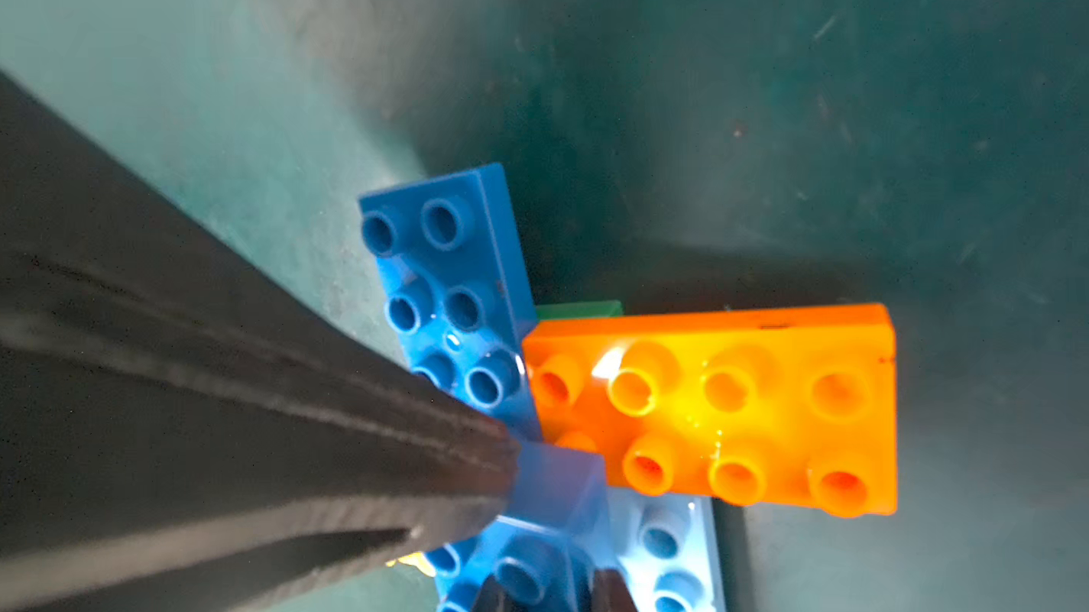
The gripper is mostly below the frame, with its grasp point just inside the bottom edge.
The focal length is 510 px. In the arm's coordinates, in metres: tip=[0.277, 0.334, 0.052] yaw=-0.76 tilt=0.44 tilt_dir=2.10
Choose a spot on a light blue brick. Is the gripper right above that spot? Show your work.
Light blue brick: pixel (675, 600)
Spot straight below the gripper: (533, 609)
Gap right in the image ≈ 0.022 m
Gap up in the image ≈ -0.012 m
Image right, in the arm's axes = (cos(yaw), sin(yaw)) = (cos(-0.76), sin(-0.76)) = (0.725, -0.689)
Image up, in the arm's axes = (-sin(yaw), cos(yaw)) = (0.689, 0.725)
Move = gap right × image right + gap up × image up = 0.022 × (0.725, -0.689) + (-0.012) × (0.689, 0.725) = (0.008, -0.024) m
Target = tip + move = (0.277, 0.334) + (0.008, -0.024) = (0.285, 0.310) m
Distance to move = √(0.008² + (-0.024)²) = 0.025 m
Lined up (within 0.02 m)? 0.025 ≥ 0.02, so no
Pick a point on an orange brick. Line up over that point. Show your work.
Orange brick: pixel (724, 409)
Spot straight below the gripper: (533, 609)
Gap right in the image ≈ 0.028 m
Gap up in the image ≈ 0.036 m
Image right, in the arm's axes = (cos(yaw), sin(yaw)) = (cos(-0.76), sin(-0.76)) = (0.725, -0.689)
Image up, in the arm's axes = (-sin(yaw), cos(yaw)) = (0.689, 0.725)
Move = gap right × image right + gap up × image up = 0.028 × (0.725, -0.689) + 0.036 × (0.689, 0.725) = (0.045, 0.007) m
Target = tip + move = (0.277, 0.334) + (0.045, 0.007) = (0.322, 0.341) m
Distance to move = √(0.045² + 0.007²) = 0.046 m
Already lined up (within 0.02 m)? 0.046 ≥ 0.02, so no
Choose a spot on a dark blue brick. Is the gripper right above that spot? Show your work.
Dark blue brick: pixel (445, 276)
Spot straight below the gripper: (533, 609)
Gap right in the image ≈ -0.029 m
Gap up in the image ≈ 0.051 m
Image right, in the arm's axes = (cos(yaw), sin(yaw)) = (cos(-0.76), sin(-0.76)) = (0.725, -0.689)
Image up, in the arm's axes = (-sin(yaw), cos(yaw)) = (0.689, 0.725)
Move = gap right × image right + gap up × image up = -0.029 × (0.725, -0.689) + 0.051 × (0.689, 0.725) = (0.014, 0.057) m
Target = tip + move = (0.277, 0.334) + (0.014, 0.057) = (0.291, 0.391) m
Distance to move = √(0.014² + 0.057²) = 0.059 m
Lined up (within 0.02 m)? 0.059 ≥ 0.02, so no
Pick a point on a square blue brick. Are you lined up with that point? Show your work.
Square blue brick: pixel (560, 490)
Spot straight below the gripper: (533, 609)
Gap right in the image ≈ 0.002 m
Gap up in the image ≈ 0.021 m
Image right, in the arm's axes = (cos(yaw), sin(yaw)) = (cos(-0.76), sin(-0.76)) = (0.725, -0.689)
Image up, in the arm's axes = (-sin(yaw), cos(yaw)) = (0.689, 0.725)
Move = gap right × image right + gap up × image up = 0.002 × (0.725, -0.689) + 0.021 × (0.689, 0.725) = (0.016, 0.014) m
Target = tip + move = (0.277, 0.334) + (0.016, 0.014) = (0.293, 0.348) m
Distance to move = √(0.016² + 0.014²) = 0.021 m
Lined up (within 0.02 m)? 0.021 ≥ 0.02, so no
